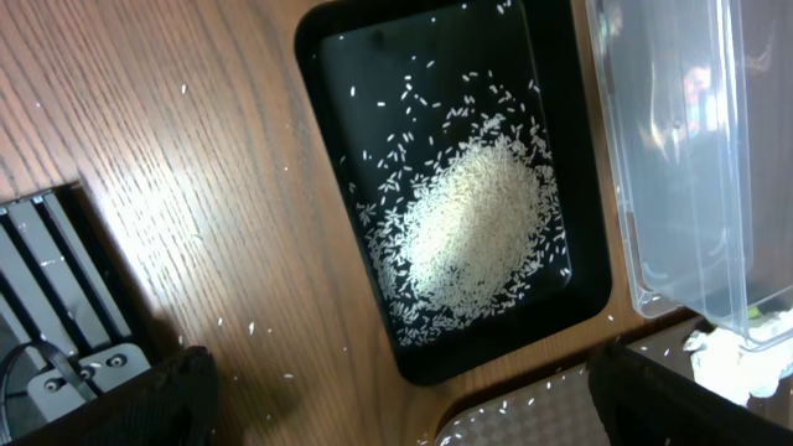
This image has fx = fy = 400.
(1) Project the fingertip-to-black tray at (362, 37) vector onto the approach axis: how long is it?
Solution: 23.5 centimeters
(2) Horizontal and vertical move so the jaws point at the black tray?
Solution: Left by 2.6 centimeters, up by 6.6 centimeters
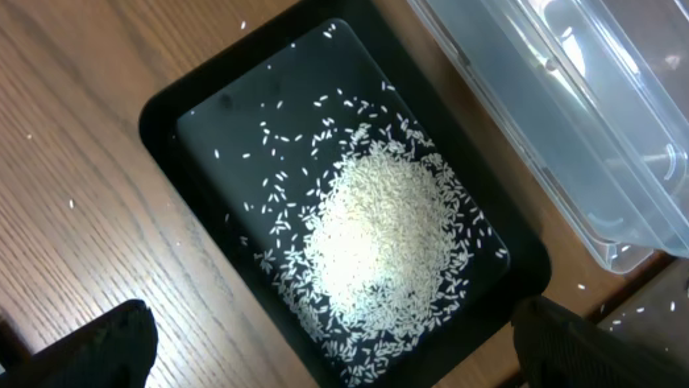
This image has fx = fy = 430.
(3) Project the fingertip-to-black tray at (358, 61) vector onto the approach axis: how long is it?
Solution: 27.2 centimeters
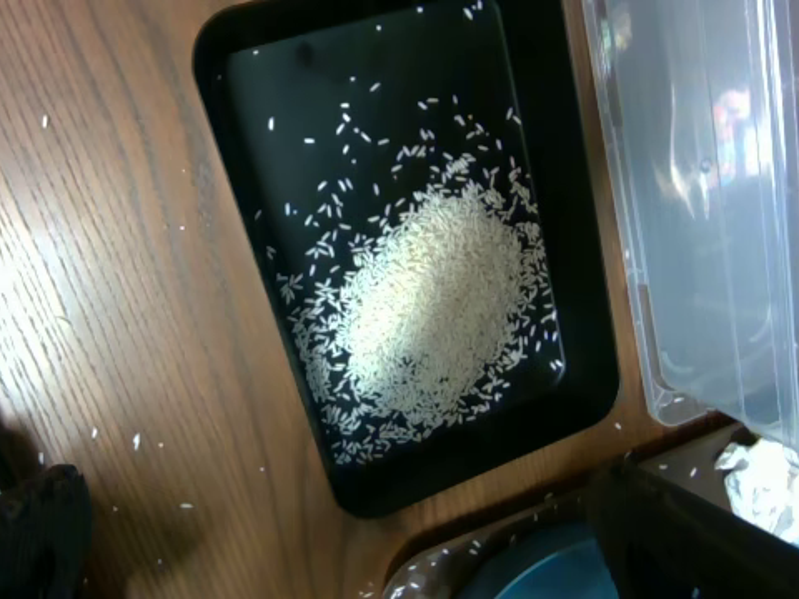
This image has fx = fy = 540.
(4) Project the fingertip-to-black tray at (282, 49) vector onto the approach axis: how long is it?
Solution: 23.6 centimeters
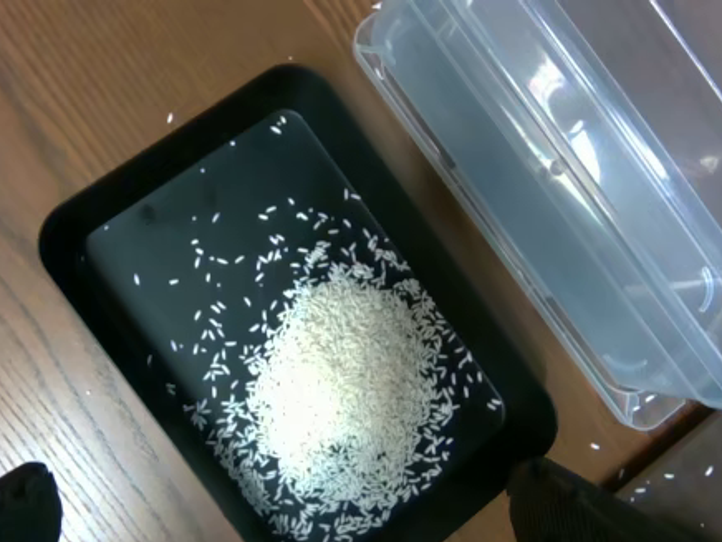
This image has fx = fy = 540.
(5) Project the fingertip-to-black tray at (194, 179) vector onto the approach axis: how long is it?
Solution: 25.6 centimeters
